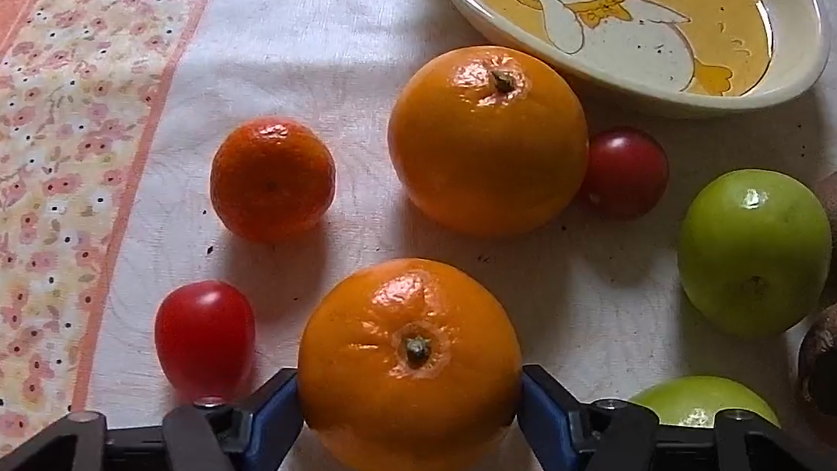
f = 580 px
Query: Would carrying the white cloth at pixel 327,19 to the bigger orange at pixel 487,141 move it farther from the camera or closer to the camera?
Result: closer
Query: Is the bigger orange at pixel 487,141 over 3.5 cm wide?
Result: yep
Query: Is the bigger orange at pixel 487,141 to the right of the white cloth at pixel 327,19 or to the left of it, in the image?
Result: right
Query: Up or down in the image: which way must the bigger orange at pixel 487,141 move to reach the white cloth at pixel 327,19?
Result: up
